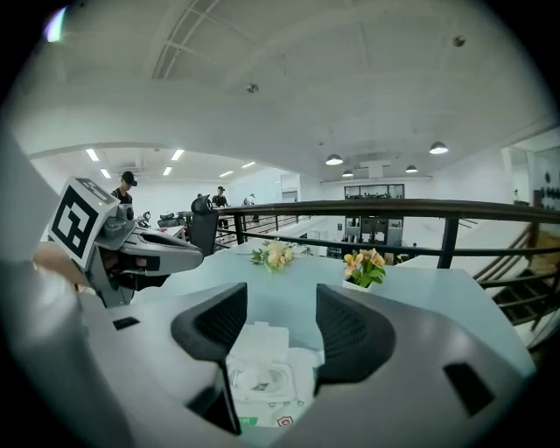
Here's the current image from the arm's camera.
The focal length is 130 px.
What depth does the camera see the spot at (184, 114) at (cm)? 162.7 centimeters
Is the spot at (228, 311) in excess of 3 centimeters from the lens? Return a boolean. True
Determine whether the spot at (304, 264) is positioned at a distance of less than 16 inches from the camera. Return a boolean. False
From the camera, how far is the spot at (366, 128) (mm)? 3081 millimeters
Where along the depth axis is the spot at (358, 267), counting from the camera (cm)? 27.6 centimeters
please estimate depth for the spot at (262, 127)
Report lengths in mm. 2877 millimeters
